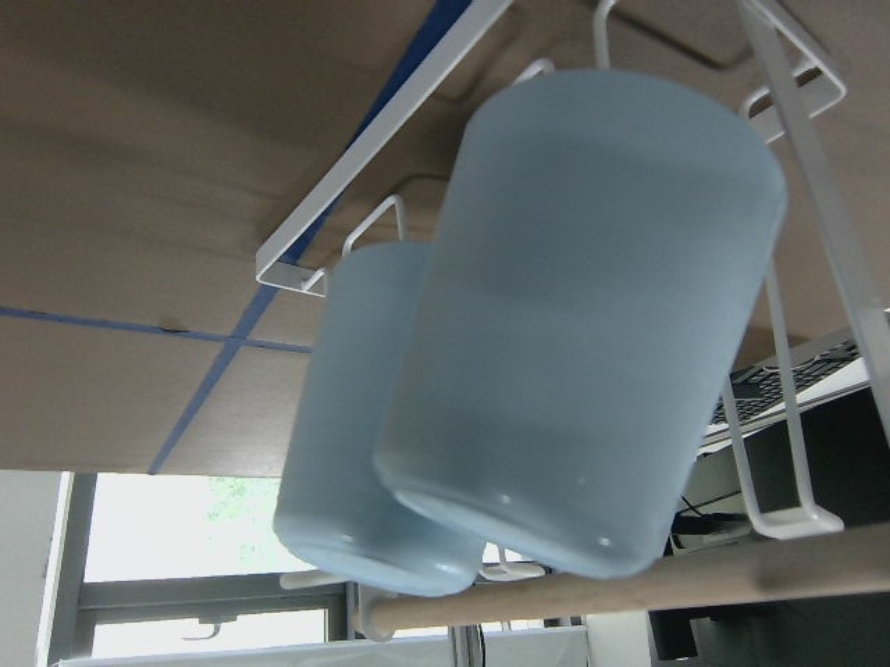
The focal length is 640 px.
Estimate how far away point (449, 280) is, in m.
0.132
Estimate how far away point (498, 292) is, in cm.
12.3
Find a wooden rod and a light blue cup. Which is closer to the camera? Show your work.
Wooden rod: at (842, 563), depth ≈ 14.1 cm
Light blue cup: at (609, 223), depth ≈ 11.9 cm
Compare the depths: 11.9 < 14.1
Closer to the camera: light blue cup
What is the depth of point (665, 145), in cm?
11.9
